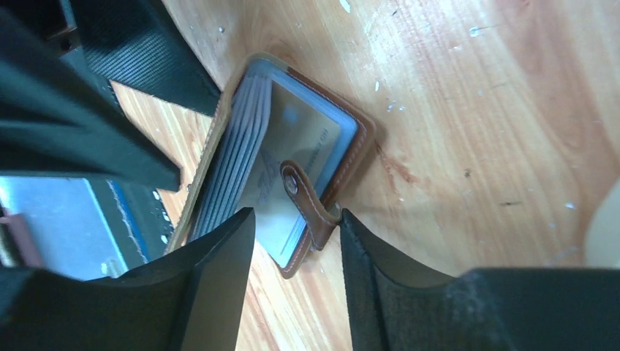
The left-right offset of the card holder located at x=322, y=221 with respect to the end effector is 0.012 metres to the right.
